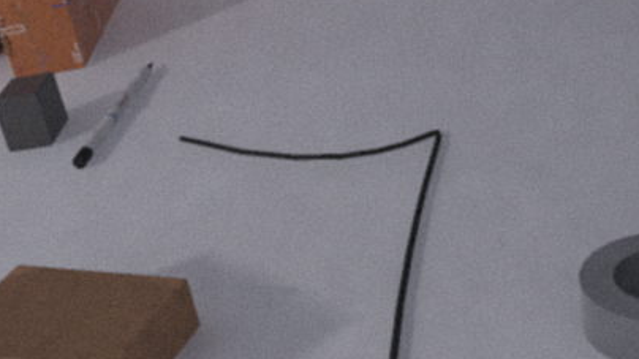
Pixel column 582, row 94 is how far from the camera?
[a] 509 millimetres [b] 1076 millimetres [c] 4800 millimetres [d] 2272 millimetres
[a] 509 millimetres
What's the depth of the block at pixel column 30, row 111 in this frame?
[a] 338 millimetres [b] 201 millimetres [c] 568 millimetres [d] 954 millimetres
[c] 568 millimetres
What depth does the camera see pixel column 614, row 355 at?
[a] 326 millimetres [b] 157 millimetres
[a] 326 millimetres
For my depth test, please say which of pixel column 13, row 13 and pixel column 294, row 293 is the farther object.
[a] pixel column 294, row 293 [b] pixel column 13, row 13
[b] pixel column 13, row 13
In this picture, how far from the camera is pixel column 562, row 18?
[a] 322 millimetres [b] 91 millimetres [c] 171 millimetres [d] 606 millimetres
[d] 606 millimetres
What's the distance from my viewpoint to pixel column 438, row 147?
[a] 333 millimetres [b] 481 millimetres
[b] 481 millimetres
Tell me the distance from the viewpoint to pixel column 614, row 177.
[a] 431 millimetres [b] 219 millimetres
[a] 431 millimetres
